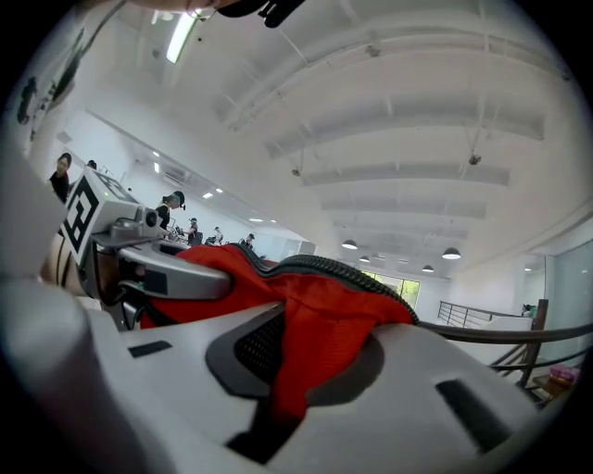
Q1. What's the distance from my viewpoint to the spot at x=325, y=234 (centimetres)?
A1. 644.2 centimetres.

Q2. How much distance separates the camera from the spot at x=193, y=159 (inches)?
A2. 89.6 inches.

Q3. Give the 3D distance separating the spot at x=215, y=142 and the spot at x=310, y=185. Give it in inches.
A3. 116.0 inches.

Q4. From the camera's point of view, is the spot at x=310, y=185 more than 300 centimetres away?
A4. Yes.

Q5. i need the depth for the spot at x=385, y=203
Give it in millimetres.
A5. 4111 millimetres.

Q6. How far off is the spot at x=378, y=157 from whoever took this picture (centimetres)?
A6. 268.6 centimetres.

